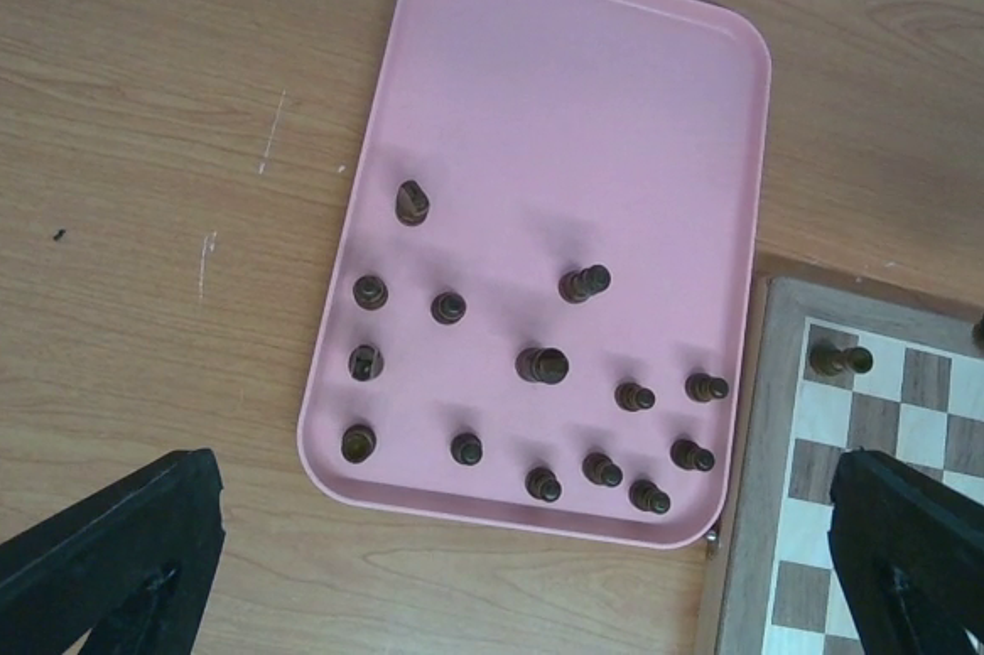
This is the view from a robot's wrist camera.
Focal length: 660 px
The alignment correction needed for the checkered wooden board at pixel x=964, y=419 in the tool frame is 24.3 centimetres to the right and 16.5 centimetres down.
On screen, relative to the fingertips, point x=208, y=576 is lower.
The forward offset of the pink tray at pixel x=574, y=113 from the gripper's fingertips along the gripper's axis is 30.2 centimetres.
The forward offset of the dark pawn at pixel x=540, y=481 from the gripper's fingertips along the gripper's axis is 17.4 centimetres.
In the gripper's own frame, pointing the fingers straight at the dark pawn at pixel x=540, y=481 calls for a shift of 0.7 centimetres to the right and 16.6 centimetres down.
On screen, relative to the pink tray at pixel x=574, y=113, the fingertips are lower.
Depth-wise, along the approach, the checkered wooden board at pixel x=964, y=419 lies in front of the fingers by 22.0 centimetres.
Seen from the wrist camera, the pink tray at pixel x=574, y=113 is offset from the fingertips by 2.7 centimetres to the right.
